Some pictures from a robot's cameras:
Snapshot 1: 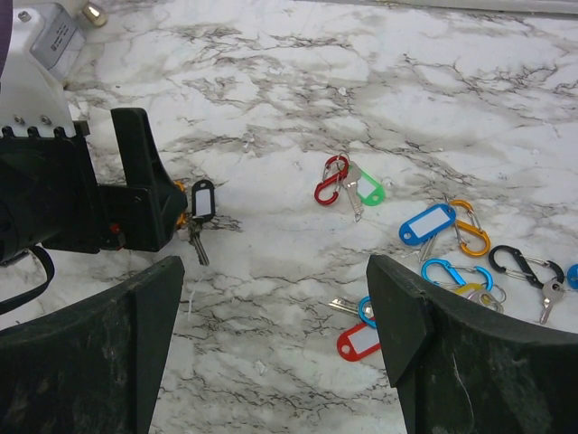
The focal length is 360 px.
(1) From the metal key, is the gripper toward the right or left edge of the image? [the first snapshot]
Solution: Left
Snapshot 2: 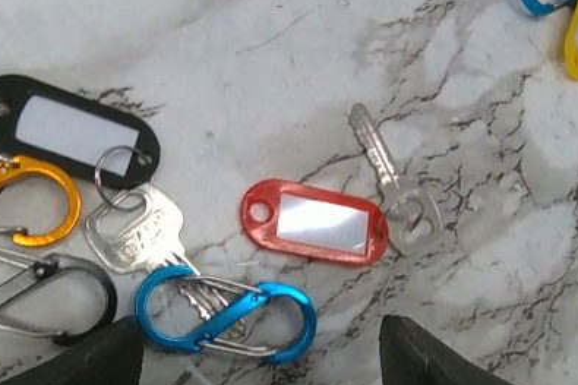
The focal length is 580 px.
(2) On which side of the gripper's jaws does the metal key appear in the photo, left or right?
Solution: Right
